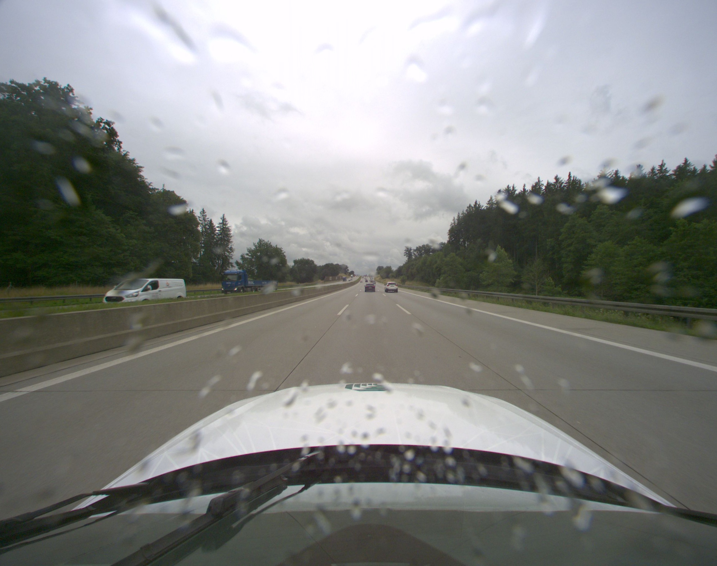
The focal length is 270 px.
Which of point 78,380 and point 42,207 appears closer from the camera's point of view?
point 78,380

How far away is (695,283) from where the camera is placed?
27.8 meters

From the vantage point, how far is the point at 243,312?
539 inches

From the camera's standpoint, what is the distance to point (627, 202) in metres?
62.6

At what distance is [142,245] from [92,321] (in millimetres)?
48939

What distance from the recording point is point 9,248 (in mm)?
32568

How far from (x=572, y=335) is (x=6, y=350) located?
12.4 meters

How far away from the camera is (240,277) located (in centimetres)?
3907

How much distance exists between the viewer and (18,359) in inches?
193

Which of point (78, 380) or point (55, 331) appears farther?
point (55, 331)

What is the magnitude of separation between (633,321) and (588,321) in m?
1.22

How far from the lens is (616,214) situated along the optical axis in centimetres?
5693

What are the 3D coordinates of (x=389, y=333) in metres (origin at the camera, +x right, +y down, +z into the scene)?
(0.81, 1.56, 8.19)

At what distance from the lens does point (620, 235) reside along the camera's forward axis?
2140 inches

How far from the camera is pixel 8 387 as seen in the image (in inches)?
157

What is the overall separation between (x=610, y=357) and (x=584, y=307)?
27.9 feet

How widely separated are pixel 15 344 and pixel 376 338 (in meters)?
7.15

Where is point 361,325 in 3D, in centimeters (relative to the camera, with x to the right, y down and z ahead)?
(-5, 157, 956)

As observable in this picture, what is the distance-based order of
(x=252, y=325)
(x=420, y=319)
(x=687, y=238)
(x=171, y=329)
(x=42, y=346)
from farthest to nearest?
(x=687, y=238) > (x=420, y=319) > (x=252, y=325) > (x=171, y=329) > (x=42, y=346)

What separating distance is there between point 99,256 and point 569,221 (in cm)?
9176

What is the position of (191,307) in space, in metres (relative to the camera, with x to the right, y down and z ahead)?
(-6.30, 0.93, 9.84)

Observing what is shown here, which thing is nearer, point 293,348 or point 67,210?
point 293,348

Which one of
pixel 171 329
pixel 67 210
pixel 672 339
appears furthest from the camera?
pixel 67 210
